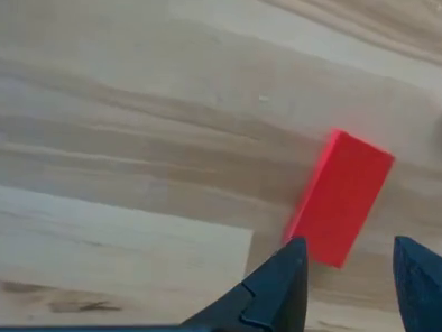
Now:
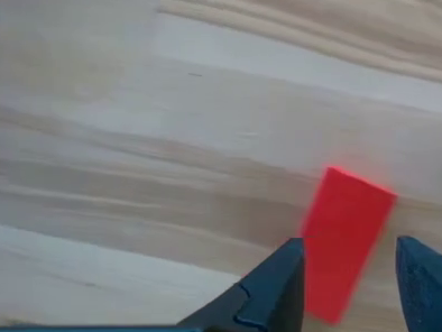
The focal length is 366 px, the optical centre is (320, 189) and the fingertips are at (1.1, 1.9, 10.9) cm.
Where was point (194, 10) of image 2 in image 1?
out of view
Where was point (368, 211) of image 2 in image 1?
[371, 171]
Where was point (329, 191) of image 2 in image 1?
[338, 153]
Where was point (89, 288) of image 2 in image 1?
[96, 248]
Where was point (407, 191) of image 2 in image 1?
[399, 153]
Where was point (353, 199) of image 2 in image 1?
[360, 160]
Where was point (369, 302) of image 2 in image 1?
[368, 251]
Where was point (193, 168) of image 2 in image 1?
[207, 129]
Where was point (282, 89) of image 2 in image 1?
[294, 58]
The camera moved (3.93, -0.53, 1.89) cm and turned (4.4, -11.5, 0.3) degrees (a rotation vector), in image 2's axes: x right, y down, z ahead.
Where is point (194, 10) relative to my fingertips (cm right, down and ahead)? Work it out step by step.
In image 1: out of view, so can't triangulate
Depth by eye ≈ 15.7 cm
Right of the camera ≈ -5.5 cm
Down from the camera ≈ -7.8 cm
From the fingertips = (right, down, depth) − fingertips = (-5.5, -7.8, 15.7) − (1.1, 1.9, 10.9) = (-6.6, -9.7, 4.8) cm
If I closed now, would that point be between the fingertips? no
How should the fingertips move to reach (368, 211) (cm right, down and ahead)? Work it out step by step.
In image 1: (371, 171)
Lens distortion: small
Corrected for the turn = (371, 171) rotated by (-4.4, 11.5, -0.3) degrees = (449, 199)
Shift in x = 449 − 368 = 81 px
Pixels from centre = 449 − 320 = 129 px
Depth = (focal length × move right − pixels from centre × move ahead) ÷ shift = (366 × 3.93 − 129 × 1.89) ÷ 81 = (1438.38 − 243.81) ÷ 81 = 1194.57 ÷ 81 = 14.7 cm
Right of the camera = (x − centre x) × depth ÷ focal length = (368 − 320) × 14.7 ÷ 366 = 1.9 cm
Down from the camera = (y − centre y) × depth ÷ focal length = (211 − 189) × 14.7 ÷ 366 = 0.9 cm
From the fingertips = (right, down, depth) − fingertips = (1.9, 0.9, 14.7) − (1.1, 1.9, 10.9) = (0.8, -1.0, 3.8) cm
If I closed now, would that point be between the fingertips? no
